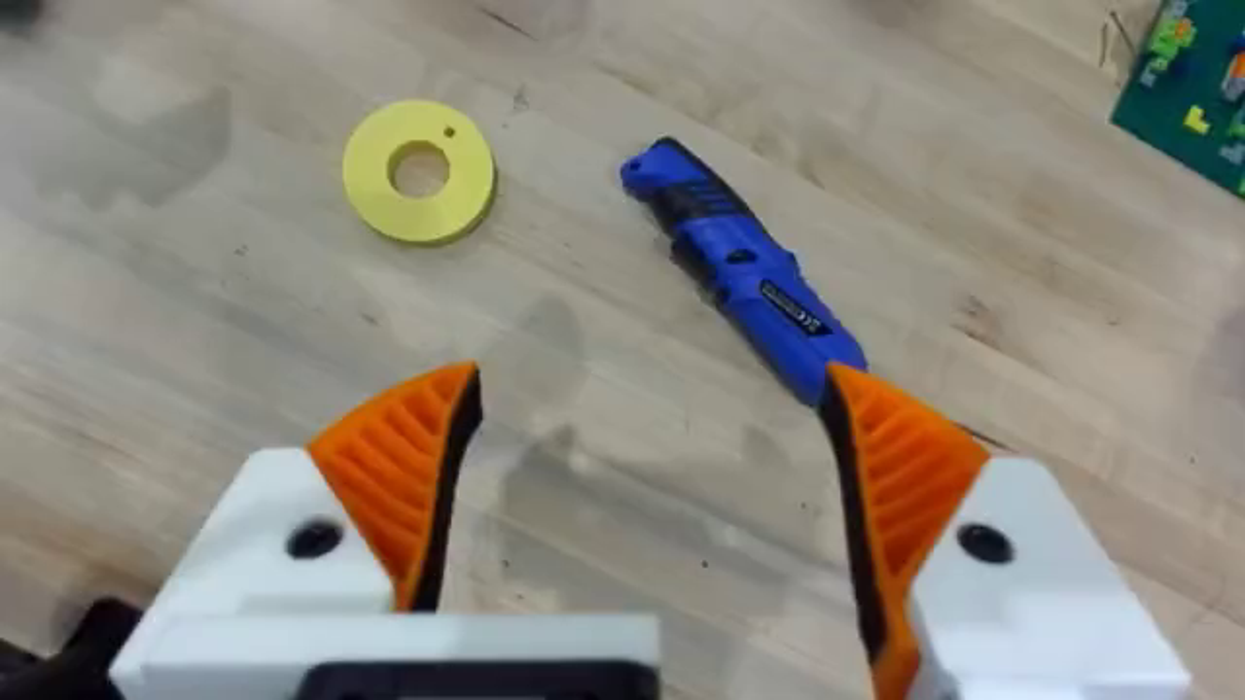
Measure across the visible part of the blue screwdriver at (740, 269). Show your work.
True size: about 5.0 cm
Edge pixels: (711, 295), (774, 240)
Apparent size = sqrt((774 - 711)^2 + (295 - 240)^2) = 84 px
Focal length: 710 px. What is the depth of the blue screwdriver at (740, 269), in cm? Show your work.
Depth = focal length * true size / apparent size = 710 * 5.0 / 84 = 42.3 cm
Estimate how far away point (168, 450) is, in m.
0.407
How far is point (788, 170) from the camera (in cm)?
47.9
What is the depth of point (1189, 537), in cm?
48.0
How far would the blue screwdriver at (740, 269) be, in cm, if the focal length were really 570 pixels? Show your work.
Depth = focal length * true size / apparent size = 570 * 5.0 / 84 = 33.9 cm
